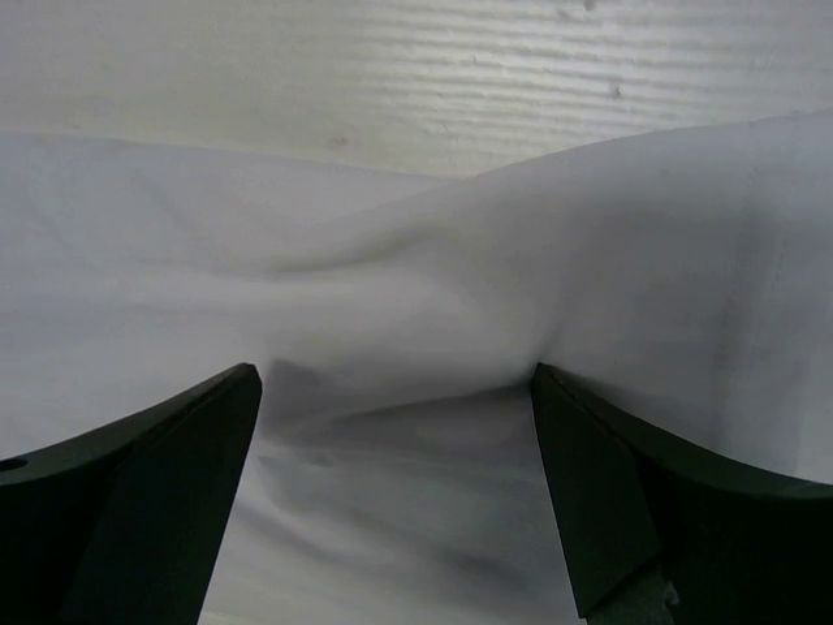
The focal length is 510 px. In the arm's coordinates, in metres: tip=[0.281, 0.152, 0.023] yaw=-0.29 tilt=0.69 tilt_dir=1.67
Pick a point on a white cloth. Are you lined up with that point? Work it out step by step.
White cloth: at (657, 266)
Where the gripper would land if lowered vertically: (407, 364)
Gap right in the picture: about 0.069 m
Gap up in the picture: about 0.035 m
Picture right, in the arm's axes = (cos(yaw), sin(yaw)) = (cos(-0.29), sin(-0.29)) = (0.958, -0.286)
Picture up, in the arm's axes = (-sin(yaw), cos(yaw)) = (0.286, 0.958)
Move = gap right * picture right + gap up * picture up = 0.069 * (0.958, -0.286) + 0.035 * (0.286, 0.958) = (0.076, 0.014) m
Target = tip + move = (0.281, 0.152) + (0.076, 0.014) = (0.357, 0.166) m
Length of the move = sqrt(0.076^2 + 0.014^2) = 0.077 m
Lined up (within 0.02 m)? 0.077 >= 0.02, so no
